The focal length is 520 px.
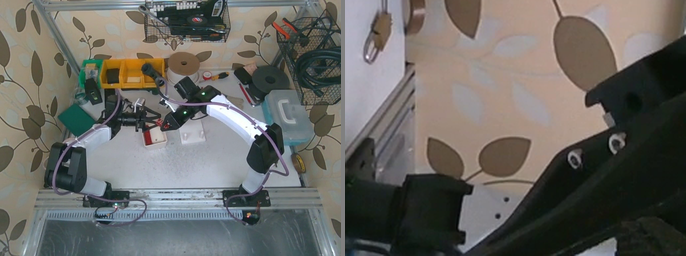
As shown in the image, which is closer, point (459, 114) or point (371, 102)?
point (371, 102)

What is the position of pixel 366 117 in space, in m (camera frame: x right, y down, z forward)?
(-0.185, -0.013, 0.633)

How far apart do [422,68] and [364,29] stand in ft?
0.867

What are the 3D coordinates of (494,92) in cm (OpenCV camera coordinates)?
(-3.6, -6.0, 85.1)

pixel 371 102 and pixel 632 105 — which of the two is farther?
pixel 371 102

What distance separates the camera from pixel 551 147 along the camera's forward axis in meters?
0.886

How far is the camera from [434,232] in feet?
1.631

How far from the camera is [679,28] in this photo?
2.532ft

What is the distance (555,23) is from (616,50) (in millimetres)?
102

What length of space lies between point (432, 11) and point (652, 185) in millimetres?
720

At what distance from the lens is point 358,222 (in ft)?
1.725

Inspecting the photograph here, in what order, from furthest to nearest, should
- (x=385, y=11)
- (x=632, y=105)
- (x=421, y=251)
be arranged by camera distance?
(x=385, y=11)
(x=421, y=251)
(x=632, y=105)

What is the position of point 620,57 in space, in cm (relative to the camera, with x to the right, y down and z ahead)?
(15.8, -10.9, 80.5)

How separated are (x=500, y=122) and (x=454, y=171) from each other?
5.21 inches

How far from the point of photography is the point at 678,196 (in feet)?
0.426

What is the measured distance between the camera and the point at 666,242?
0.270 ft

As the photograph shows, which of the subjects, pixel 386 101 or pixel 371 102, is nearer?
pixel 371 102

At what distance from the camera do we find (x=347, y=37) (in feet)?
1.751

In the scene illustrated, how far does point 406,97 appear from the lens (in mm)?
819

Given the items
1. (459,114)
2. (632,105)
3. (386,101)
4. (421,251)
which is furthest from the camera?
(459,114)

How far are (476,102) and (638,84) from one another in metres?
0.711

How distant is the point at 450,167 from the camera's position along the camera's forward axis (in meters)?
0.927

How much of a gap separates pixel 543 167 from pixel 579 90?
155 millimetres
